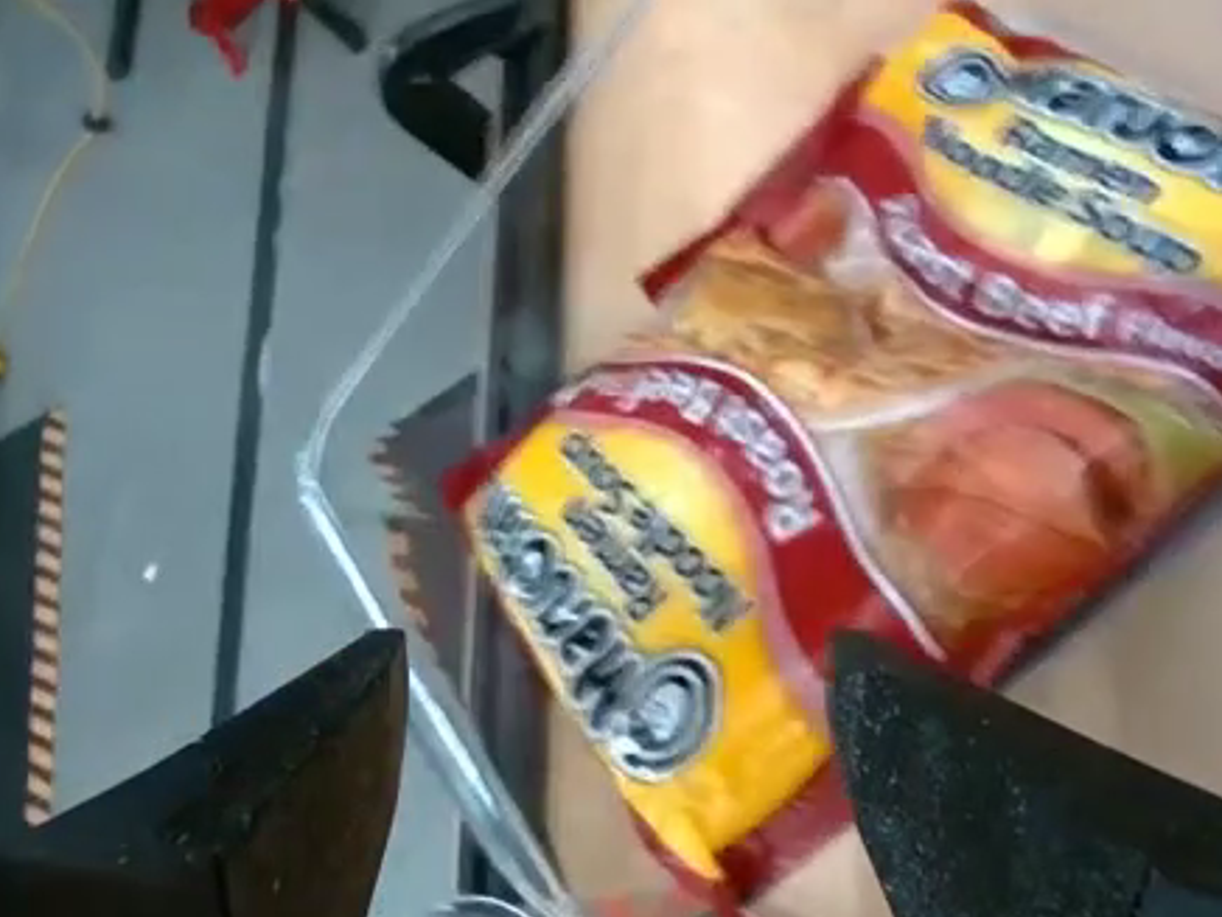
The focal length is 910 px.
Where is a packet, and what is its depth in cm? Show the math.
Position in the image: (1030, 290)
Endpoints: (572, 714), (1211, 118)
Span in the image = √((1211 − 572)² + (714 − 118)²) = 874 px
Actual span ≈ 18.3 cm
Distance from the camera = focal length × actual span / span in the image = 910 × 18.3 / 874 = 19.1 cm
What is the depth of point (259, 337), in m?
1.84
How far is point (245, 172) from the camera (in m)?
1.98
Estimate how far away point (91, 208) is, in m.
2.34
